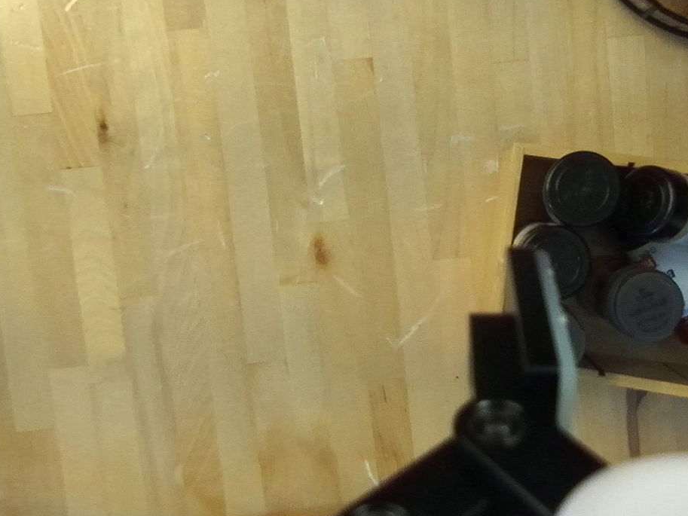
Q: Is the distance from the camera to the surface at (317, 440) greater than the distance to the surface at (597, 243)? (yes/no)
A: Yes
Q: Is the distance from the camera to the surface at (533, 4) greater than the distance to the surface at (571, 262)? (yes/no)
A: Yes
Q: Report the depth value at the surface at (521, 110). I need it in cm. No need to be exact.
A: About 56 cm
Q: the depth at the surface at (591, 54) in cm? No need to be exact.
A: About 55 cm
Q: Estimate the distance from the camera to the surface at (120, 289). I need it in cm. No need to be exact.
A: About 59 cm
